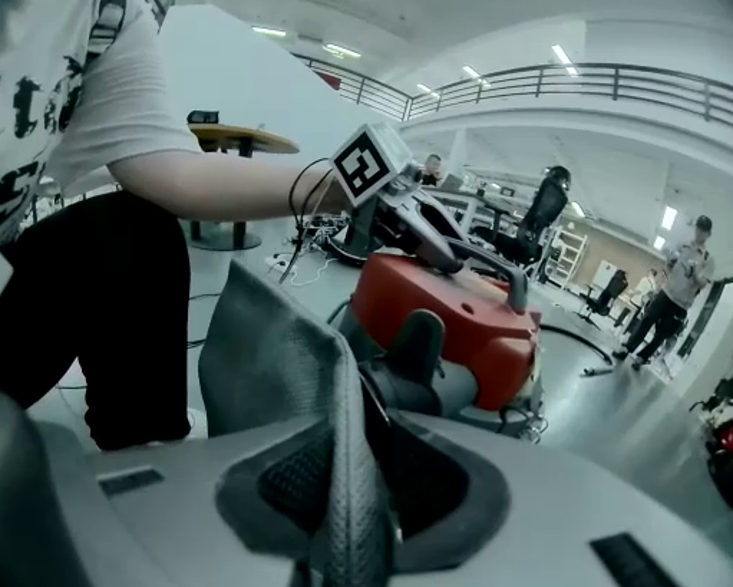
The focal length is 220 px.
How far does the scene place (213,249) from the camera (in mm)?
1263

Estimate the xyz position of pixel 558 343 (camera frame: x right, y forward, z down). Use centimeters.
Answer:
(133.5, 117.5, 33.4)

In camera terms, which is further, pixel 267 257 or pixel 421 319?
pixel 267 257

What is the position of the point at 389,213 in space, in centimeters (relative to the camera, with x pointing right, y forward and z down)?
(2.6, 23.6, -9.1)

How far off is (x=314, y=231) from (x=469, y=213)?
139.4cm

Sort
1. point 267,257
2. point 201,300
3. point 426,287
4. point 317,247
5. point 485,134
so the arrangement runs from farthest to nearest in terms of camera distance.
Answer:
point 485,134 → point 317,247 → point 267,257 → point 201,300 → point 426,287

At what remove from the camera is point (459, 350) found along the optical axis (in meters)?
0.16

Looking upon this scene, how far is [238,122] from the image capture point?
2.52 metres

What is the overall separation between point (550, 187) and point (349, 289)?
168.1 cm

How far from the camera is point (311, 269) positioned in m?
1.31

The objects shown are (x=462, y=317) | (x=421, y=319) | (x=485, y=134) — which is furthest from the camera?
(x=485, y=134)

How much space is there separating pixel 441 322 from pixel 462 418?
90mm

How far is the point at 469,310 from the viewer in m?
0.17

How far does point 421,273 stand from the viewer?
0.21 m

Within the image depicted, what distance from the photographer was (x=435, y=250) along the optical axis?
235mm

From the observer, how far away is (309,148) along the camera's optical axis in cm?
341.8

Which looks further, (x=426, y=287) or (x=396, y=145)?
(x=396, y=145)

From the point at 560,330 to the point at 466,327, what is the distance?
1.96 metres

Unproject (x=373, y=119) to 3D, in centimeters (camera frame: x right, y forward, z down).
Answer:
(18.2, 478.0, -451.6)

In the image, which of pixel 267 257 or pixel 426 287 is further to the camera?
pixel 267 257

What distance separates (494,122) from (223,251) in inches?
175.13

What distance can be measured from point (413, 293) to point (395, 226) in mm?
104

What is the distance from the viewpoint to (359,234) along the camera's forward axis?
0.869 ft
